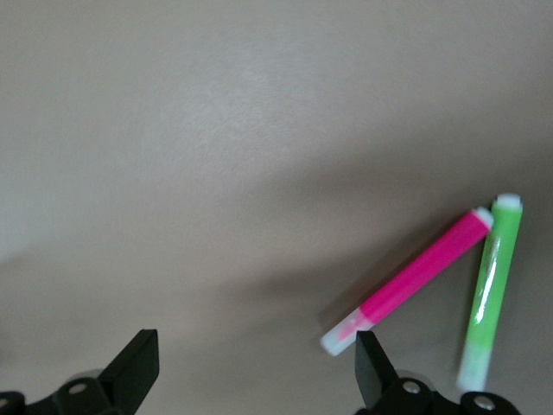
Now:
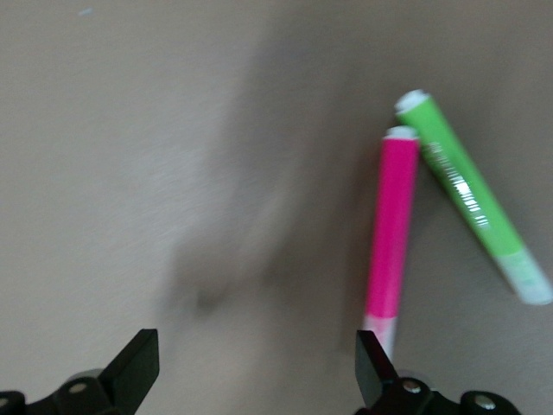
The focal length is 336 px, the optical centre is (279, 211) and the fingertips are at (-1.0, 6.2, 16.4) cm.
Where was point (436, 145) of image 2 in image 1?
[498, 245]
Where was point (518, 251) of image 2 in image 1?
[485, 349]
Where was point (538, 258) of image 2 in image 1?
[490, 365]
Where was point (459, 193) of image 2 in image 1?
[484, 284]
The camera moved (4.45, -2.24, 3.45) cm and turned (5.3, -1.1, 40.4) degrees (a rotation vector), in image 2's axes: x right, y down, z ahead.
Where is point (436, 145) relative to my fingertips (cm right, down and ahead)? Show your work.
In image 1: (498, 245)
Lens distortion: small
Corrected for the turn = (498, 245) rotated by (-5.3, 1.1, -40.4) degrees = (485, 121)
Disparity in x = 485 - 436 = 49 px
Pixels from centre = 485 - 279 = 206 px
Depth = (focal length * move right - pixels from centre * move ahead) / disparity = (336 * 4.45 - 206 * 3.45) / 49 = (1495.2 - 710.7) / 49 = 784.5 / 49 = 16.0 cm
Right of the camera = (x - centre x) * depth / focal length = (436 - 279) * 16.0 / 336 = 7.5 cm
Down from the camera = (y - centre y) * depth / focal length = (145 - 211) * 16.0 / 336 = -3.1 cm
From the fingertips = (right, down, depth) - fingertips = (7.5, -3.1, 16.0) - (-1.0, 6.2, 16.4) = (8.5, -9.3, -0.4) cm
Between the fingers? no
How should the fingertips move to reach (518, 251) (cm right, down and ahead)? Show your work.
In image 1: (485, 349)
Lens distortion: small
Corrected for the turn = (485, 349) rotated by (-5.3, 1.1, -40.4) degrees = (551, 208)
Disparity in y = 208 - 251 = -43 px
Pixels from centre = 208 - 211 = -3 px
Depth = (focal length * move down - pixels from centre * move ahead) / disparity = (336 * (-2.24) - (-3) * 3.45) / (-43) = (-752.64 - (-10.35)) / (-43) = -742.29 / (-43) = 17.3 cm
Right of the camera ≈ 12.5 cm
Down from the camera ≈ 2.1 cm
From the fingertips = (right, down, depth) - fingertips = (12.5, 2.1, 17.3) - (-1.0, 6.2, 16.4) = (13.5, -4.1, 0.9) cm
Between the fingers? no
